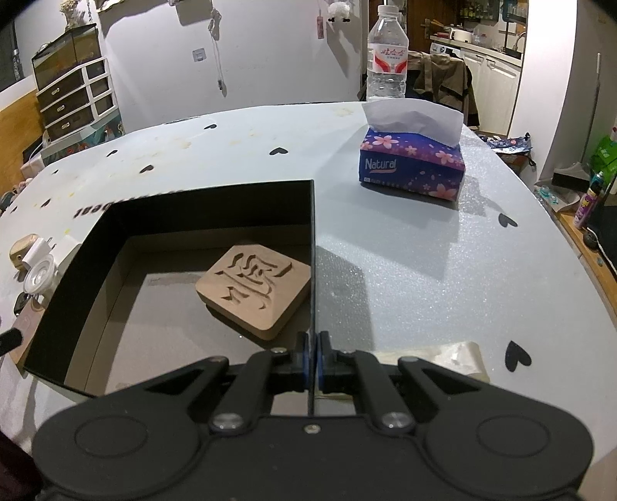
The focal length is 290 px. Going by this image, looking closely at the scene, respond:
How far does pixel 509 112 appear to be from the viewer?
1.323m

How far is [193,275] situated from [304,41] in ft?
3.542

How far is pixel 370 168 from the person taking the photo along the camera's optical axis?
0.300 meters

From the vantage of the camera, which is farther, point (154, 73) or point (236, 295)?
point (154, 73)

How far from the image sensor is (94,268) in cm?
19.4

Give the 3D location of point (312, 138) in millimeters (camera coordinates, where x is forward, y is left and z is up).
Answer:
(423, 4, 204)

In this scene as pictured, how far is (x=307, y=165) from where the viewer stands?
36.3 centimetres

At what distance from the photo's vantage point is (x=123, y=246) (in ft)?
0.778

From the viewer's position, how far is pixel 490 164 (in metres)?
0.365

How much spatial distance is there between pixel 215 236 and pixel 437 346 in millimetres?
205

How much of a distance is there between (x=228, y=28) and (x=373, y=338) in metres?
1.214

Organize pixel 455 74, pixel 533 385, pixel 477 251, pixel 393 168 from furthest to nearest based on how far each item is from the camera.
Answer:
pixel 455 74
pixel 393 168
pixel 477 251
pixel 533 385

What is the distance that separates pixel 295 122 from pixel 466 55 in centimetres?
222.0

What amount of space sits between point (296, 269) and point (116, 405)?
16.8 cm

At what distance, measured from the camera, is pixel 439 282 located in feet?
0.740

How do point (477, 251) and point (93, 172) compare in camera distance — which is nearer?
point (477, 251)

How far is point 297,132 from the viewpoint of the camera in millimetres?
443

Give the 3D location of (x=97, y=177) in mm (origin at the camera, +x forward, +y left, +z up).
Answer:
(421, 424, 175)

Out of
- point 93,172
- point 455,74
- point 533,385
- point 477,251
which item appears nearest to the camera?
point 533,385

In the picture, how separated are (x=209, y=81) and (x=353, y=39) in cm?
61.0

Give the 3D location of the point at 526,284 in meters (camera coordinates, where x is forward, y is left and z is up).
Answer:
(0.216, -0.198, -0.016)

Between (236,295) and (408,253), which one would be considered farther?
(408,253)

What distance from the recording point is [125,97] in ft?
3.097
